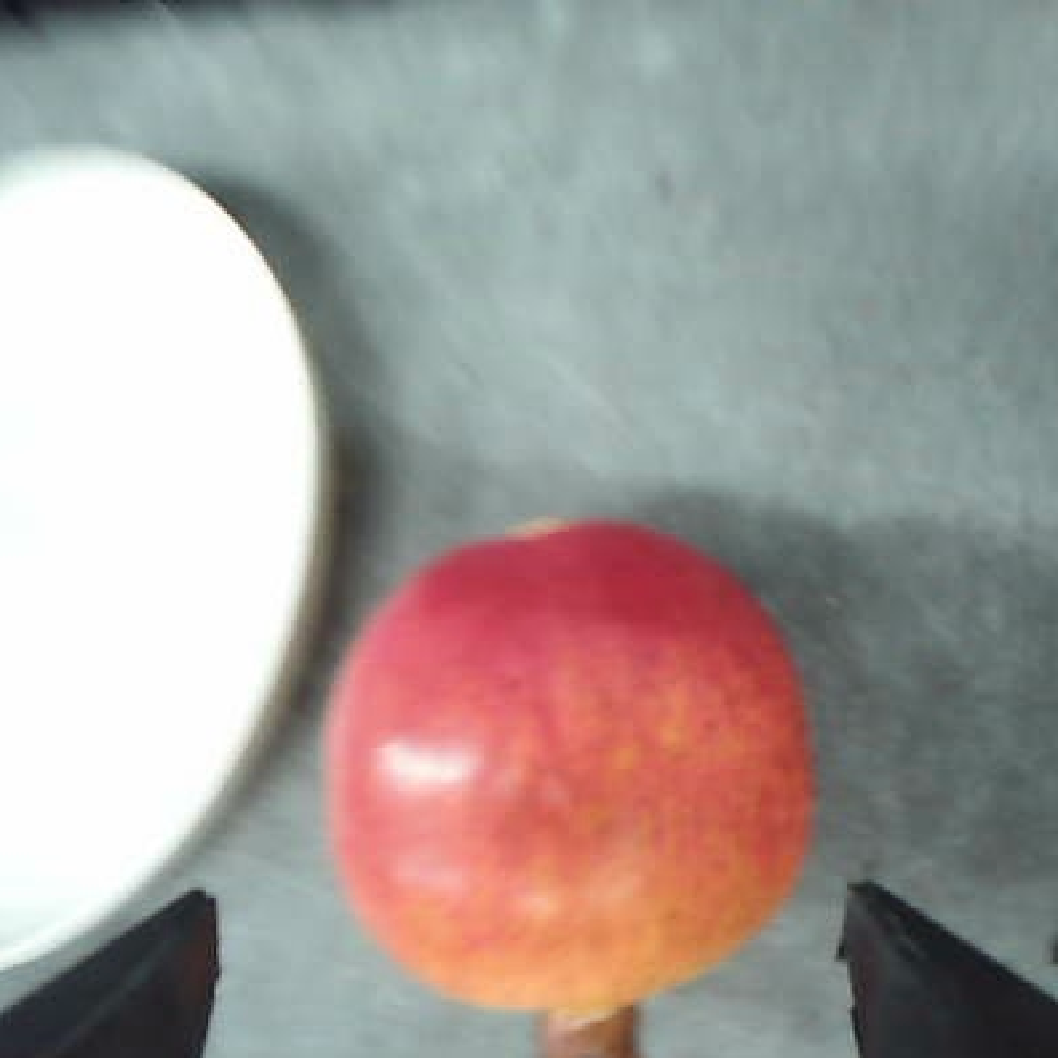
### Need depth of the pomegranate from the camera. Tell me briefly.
The depth is 16.0cm.

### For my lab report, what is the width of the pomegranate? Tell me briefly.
About 7.3cm, judging by the image.

